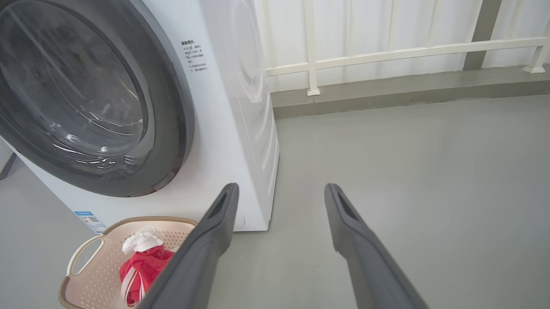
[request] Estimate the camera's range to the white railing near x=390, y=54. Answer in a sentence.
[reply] The camera is separated from the white railing near x=390, y=54 by 47.3 in.
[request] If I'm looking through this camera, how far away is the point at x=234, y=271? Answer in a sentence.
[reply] In this image, the depth of the point at x=234, y=271 is roughly 21.5 in.
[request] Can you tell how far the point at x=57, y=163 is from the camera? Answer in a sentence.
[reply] The point at x=57, y=163 is at a depth of 18.9 in.
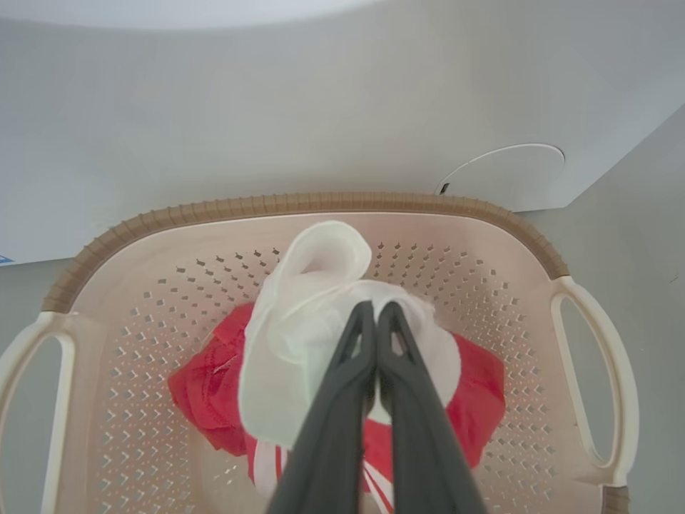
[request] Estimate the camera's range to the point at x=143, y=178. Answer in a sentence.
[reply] The camera is separated from the point at x=143, y=178 by 9.6 in.
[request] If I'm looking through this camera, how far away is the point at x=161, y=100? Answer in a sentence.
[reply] In this image, the depth of the point at x=161, y=100 is roughly 7.5 in.
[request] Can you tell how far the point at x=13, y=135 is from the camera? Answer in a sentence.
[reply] The point at x=13, y=135 is at a depth of 7.8 in.
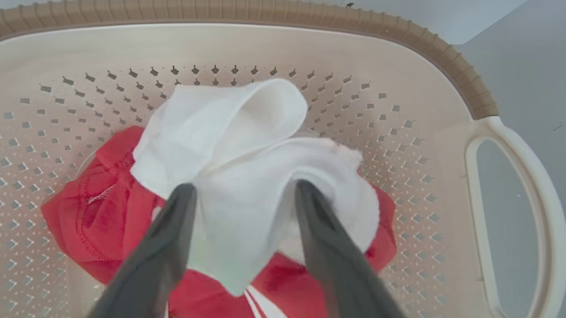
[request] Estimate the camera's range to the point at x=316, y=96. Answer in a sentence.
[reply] The camera is separated from the point at x=316, y=96 by 8.0 in.
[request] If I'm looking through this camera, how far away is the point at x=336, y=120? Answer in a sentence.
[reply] In this image, the depth of the point at x=336, y=120 is roughly 8.2 in.
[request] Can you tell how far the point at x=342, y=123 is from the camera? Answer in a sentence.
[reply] The point at x=342, y=123 is at a depth of 8.2 in.
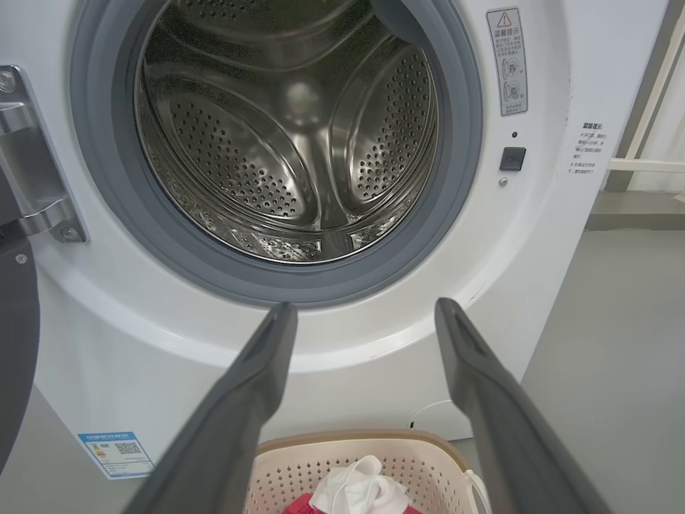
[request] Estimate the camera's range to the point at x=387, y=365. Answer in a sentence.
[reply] The camera is separated from the point at x=387, y=365 by 16.5 in.
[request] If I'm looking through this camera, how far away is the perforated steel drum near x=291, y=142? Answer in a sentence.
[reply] In this image, the depth of the perforated steel drum near x=291, y=142 is roughly 26.0 in.
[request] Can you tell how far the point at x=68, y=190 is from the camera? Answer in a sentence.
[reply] The point at x=68, y=190 is at a depth of 12.1 in.
